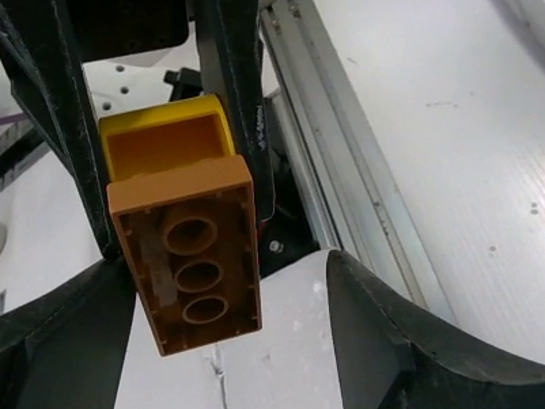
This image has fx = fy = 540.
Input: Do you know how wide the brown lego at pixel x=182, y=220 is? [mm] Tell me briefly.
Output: About 30 millimetres across.
